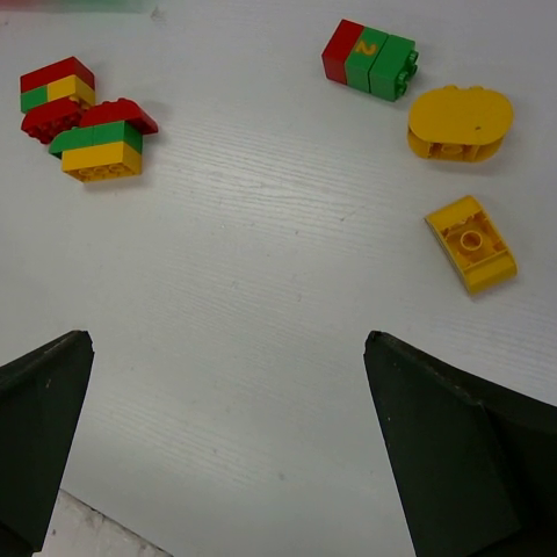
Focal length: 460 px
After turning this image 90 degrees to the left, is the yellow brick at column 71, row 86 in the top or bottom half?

bottom

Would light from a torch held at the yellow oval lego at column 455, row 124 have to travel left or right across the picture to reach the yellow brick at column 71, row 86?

left

